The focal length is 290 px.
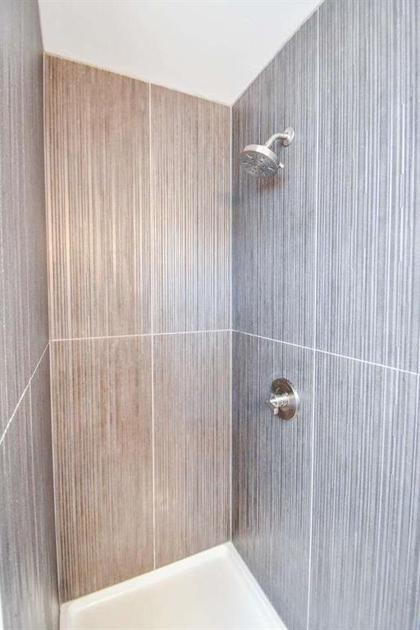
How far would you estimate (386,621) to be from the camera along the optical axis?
62cm

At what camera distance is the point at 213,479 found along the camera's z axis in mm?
1263

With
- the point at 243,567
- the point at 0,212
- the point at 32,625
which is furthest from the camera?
the point at 243,567

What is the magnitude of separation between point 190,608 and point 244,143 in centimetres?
176

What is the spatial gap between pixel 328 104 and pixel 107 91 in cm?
77

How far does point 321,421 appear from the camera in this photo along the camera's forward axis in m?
0.78

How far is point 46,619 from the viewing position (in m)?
0.68

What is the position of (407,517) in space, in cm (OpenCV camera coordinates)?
(40, 41, 58)

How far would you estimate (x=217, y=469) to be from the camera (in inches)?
50.1

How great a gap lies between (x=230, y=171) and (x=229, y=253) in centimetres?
35

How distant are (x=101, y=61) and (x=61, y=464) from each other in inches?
55.1

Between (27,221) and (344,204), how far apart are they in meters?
0.71

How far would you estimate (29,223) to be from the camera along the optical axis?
0.59 m

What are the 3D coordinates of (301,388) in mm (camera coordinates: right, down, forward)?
(273, 219, 858)

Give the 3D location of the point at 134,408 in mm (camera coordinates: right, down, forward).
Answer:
(-290, 356, 1101)

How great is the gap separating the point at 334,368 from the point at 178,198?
85 centimetres

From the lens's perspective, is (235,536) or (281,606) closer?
(281,606)

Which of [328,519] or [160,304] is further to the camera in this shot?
[160,304]

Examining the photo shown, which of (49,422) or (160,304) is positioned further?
(160,304)

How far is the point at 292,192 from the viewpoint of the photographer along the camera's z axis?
874 millimetres

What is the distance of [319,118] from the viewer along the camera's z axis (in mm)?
767

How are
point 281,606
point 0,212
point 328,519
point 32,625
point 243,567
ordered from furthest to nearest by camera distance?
point 243,567, point 281,606, point 328,519, point 32,625, point 0,212

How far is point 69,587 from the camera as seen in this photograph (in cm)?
103
